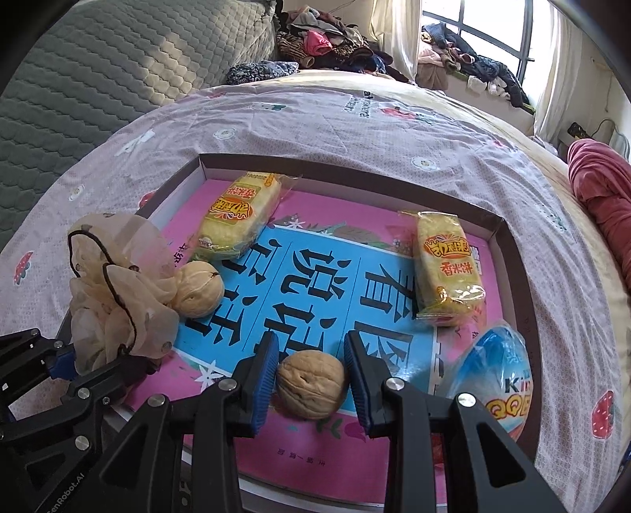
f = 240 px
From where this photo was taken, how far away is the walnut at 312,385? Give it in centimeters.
Its depth is about 9.4 cm.
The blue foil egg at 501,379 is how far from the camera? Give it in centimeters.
Approximately 6.8 cm.
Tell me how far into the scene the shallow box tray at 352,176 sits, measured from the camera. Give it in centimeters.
It's about 19.2 cm away.
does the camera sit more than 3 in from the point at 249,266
Yes
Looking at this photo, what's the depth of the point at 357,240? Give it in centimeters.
Estimated at 17.8 cm.
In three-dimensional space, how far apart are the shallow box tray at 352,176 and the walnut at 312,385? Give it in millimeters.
Roughly 166 mm.
